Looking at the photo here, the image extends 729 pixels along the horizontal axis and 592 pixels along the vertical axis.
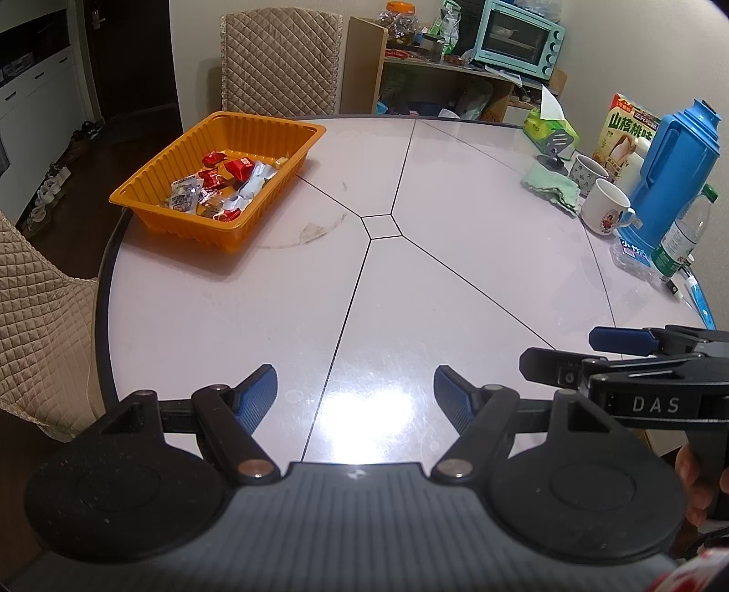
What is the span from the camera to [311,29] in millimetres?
935

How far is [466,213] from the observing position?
0.50 m

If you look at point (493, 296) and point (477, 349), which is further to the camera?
point (493, 296)

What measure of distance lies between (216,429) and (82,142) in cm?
297.7

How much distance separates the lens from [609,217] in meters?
0.48

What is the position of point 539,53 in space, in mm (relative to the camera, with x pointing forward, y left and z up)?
(1062, -809, 1032)

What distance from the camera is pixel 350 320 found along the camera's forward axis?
1.166ft

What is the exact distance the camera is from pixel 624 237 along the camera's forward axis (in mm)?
501

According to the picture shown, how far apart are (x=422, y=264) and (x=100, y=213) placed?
1867 millimetres

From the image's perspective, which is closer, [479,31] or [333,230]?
[333,230]

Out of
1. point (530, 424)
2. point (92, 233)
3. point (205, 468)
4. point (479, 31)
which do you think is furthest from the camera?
point (92, 233)

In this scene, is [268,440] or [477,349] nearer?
[268,440]

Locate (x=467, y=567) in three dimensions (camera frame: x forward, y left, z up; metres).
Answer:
(0.035, -0.016, -0.041)

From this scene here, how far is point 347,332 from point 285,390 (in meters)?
0.09

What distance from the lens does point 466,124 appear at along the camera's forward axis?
0.75 meters

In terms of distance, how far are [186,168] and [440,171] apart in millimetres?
432

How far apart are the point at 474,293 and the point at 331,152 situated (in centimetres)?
35.5

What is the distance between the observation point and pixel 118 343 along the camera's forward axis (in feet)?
0.98

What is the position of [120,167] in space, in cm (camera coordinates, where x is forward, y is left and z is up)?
(174.3, 154.8, 79.6)

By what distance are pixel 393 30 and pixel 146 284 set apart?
1.23 metres

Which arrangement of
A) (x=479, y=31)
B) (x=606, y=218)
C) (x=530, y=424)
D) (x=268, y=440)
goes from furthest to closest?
(x=479, y=31)
(x=606, y=218)
(x=268, y=440)
(x=530, y=424)

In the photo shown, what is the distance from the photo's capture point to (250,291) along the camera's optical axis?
1.194 feet

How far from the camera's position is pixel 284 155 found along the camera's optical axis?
52.3 cm
